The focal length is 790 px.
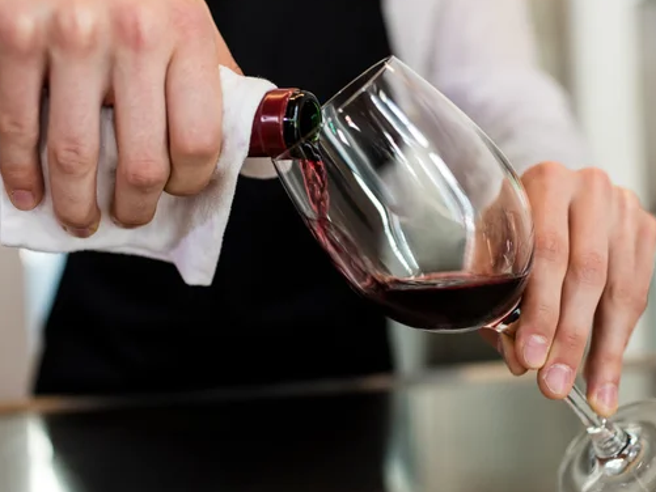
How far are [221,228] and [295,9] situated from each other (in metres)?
0.60

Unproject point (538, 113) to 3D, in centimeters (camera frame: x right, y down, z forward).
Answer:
(21, -13, 76)

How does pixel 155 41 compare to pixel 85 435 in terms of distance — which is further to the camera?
pixel 85 435

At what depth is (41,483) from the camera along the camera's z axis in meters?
0.59

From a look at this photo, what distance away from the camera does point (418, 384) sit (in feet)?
3.01

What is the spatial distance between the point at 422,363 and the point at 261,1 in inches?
52.8

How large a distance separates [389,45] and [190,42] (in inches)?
25.6

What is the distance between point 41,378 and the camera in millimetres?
1019

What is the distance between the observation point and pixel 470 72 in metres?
0.87

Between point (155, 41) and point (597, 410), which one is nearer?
point (155, 41)

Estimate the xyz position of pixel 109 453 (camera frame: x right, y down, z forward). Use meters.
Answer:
(-0.18, 0.17, 0.67)

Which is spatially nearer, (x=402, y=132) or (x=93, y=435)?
(x=402, y=132)

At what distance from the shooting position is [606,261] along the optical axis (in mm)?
525

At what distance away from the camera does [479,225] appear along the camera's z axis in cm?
44

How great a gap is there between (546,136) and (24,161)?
49cm

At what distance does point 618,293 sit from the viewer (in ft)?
1.78

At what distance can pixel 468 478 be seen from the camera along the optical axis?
54cm

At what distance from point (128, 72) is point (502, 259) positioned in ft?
0.74

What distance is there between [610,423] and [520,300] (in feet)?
0.40

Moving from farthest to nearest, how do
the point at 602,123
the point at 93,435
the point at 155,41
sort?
1. the point at 602,123
2. the point at 93,435
3. the point at 155,41

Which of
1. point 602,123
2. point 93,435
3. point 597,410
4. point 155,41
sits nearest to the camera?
point 155,41

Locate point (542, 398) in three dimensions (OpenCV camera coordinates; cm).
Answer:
(22, 16, 81)

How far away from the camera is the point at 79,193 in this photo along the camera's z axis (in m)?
0.40
